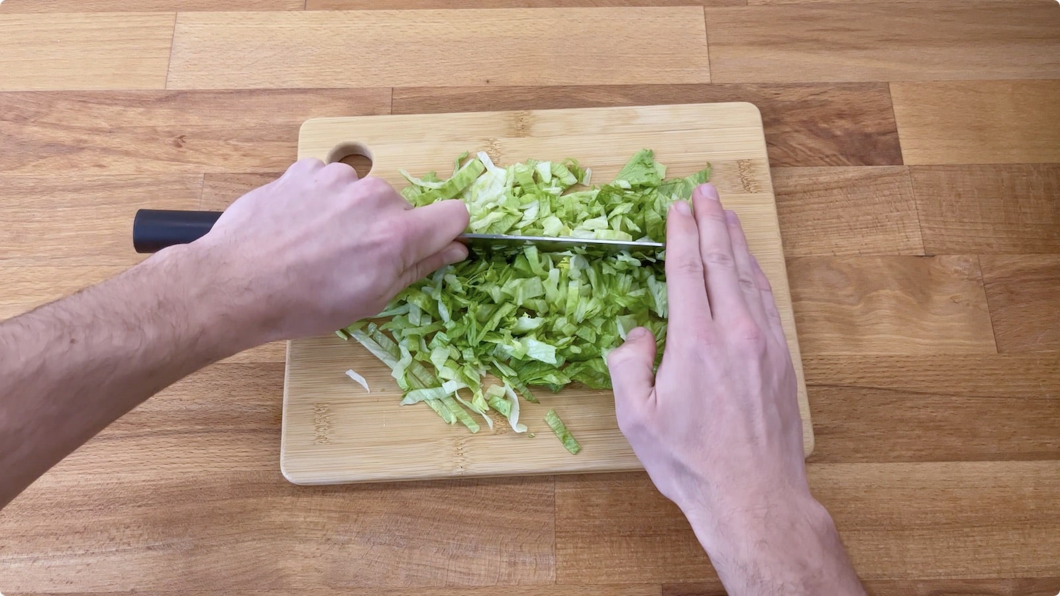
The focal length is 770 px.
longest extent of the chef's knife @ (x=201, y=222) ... 323 mm
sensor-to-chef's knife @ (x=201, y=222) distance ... 465 mm
